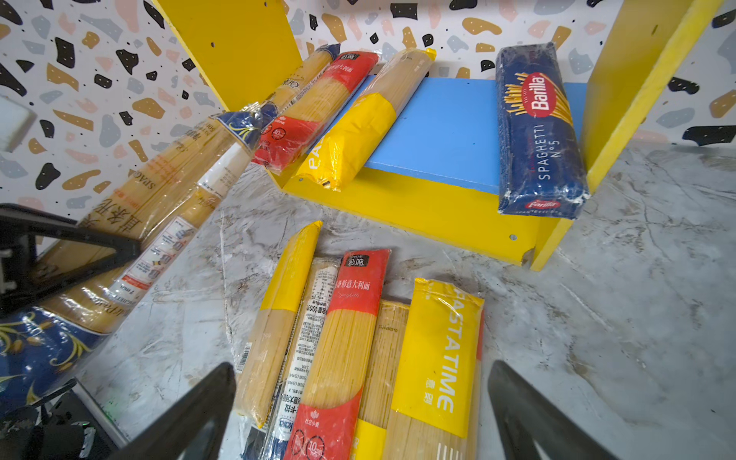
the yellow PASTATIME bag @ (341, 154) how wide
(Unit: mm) 59 millimetres
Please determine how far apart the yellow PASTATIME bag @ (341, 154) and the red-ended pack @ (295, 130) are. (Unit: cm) 10.5 centimetres
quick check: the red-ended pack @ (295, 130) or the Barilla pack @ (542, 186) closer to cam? the Barilla pack
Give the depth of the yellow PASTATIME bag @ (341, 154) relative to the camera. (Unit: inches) 12.7 inches
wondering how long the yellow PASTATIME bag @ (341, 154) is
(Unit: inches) 5.9 inches
